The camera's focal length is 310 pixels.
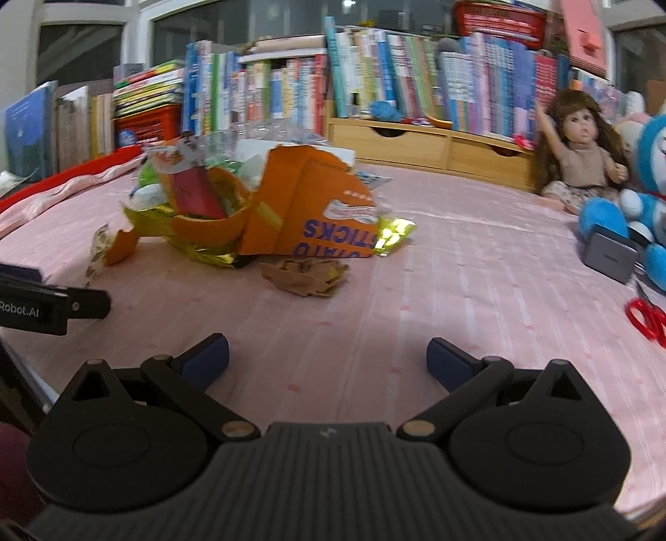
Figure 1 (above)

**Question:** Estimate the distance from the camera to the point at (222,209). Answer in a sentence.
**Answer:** Looking through the camera, the point at (222,209) is about 17.4cm away.

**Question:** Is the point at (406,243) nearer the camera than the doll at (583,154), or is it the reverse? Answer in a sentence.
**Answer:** In the depth comparison of the point at (406,243) and the doll at (583,154), the closer one is the point at (406,243).

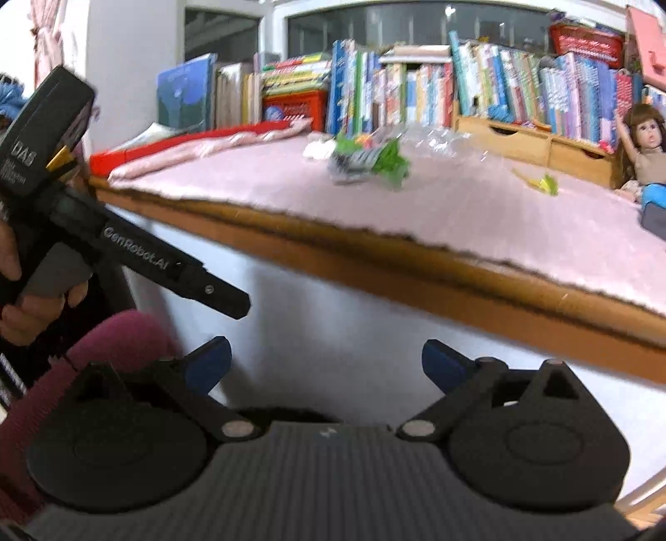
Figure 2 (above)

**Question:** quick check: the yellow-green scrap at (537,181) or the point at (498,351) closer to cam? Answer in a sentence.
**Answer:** Comparing how far the yellow-green scrap at (537,181) and the point at (498,351) are from the camera, the nearer is the point at (498,351).

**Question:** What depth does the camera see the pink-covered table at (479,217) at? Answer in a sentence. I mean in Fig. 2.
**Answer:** The pink-covered table at (479,217) has a depth from the camera of 24.0cm.

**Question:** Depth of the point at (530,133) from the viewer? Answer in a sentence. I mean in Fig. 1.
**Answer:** Along the camera's viewing axis, the point at (530,133) is 51.6cm out.

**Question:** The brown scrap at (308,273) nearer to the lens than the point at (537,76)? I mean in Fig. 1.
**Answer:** yes

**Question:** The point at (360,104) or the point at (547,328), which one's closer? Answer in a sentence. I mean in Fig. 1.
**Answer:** Of the point at (360,104) and the point at (547,328), the one nearer the lens is the point at (547,328).

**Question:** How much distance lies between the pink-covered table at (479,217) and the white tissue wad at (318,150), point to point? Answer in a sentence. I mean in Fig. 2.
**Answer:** The direct distance between the pink-covered table at (479,217) and the white tissue wad at (318,150) works out to 27.3cm.

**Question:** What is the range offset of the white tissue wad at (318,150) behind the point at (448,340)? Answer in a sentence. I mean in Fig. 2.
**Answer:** The range offset of the white tissue wad at (318,150) beyond the point at (448,340) is 16.9cm.

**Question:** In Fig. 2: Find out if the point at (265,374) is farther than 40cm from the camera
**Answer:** yes

